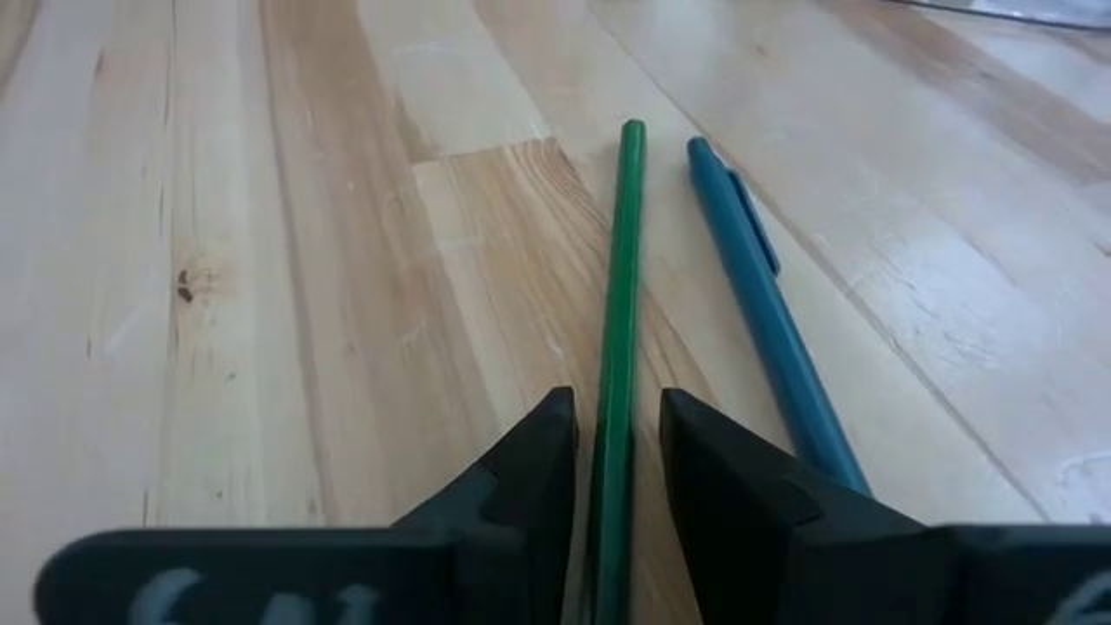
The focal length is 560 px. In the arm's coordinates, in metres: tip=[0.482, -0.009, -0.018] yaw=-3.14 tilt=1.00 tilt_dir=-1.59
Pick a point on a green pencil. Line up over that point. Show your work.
Green pencil: at (620, 296)
Where the gripper would land: (613, 416)
Gap right in the image ≈ 0.000 m
Gap up in the image ≈ 0.012 m
Image right, in the arm's axes = (cos(yaw), sin(yaw)) = (cos(-3.14), sin(-3.14)) = (-1.000, -0.002)
Image up, in the arm's axes = (-sin(yaw), cos(yaw)) = (0.002, -1.000)
Move = gap right · image right + gap up · image up = 0.000 · (-1.000, -0.002) + 0.012 · (0.002, -1.000) = (0.000, -0.012) m
Target = tip + move = (0.482, -0.009) + (0.000, -0.012) = (0.482, -0.021) m
Length of the move = √(0.000² + (-0.012)²) = 0.012 m
Already lined up (within 0.02 m)? 0.012 < 0.02, so yes
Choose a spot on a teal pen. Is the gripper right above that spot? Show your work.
Teal pen: at (759, 296)
Where the gripper would land: (613, 416)
Gap right in the image ≈ 0.024 m
Gap up in the image ≈ 0.012 m
Image right, in the arm's axes = (cos(yaw), sin(yaw)) = (cos(-3.14), sin(-3.14)) = (-1.000, -0.002)
Image up, in the arm's axes = (-sin(yaw), cos(yaw)) = (0.002, -1.000)
Move = gap right · image right + gap up · image up = 0.024 · (-1.000, -0.002) + 0.012 · (0.002, -1.000) = (-0.024, -0.012) m
Target = tip + move = (0.482, -0.009) + (-0.024, -0.012) = (0.458, -0.021) m
Length of the move = √((-0.024)² + (-0.012)²) = 0.027 m
Lined up (within 0.02 m)? 0.027 ≥ 0.02, so no
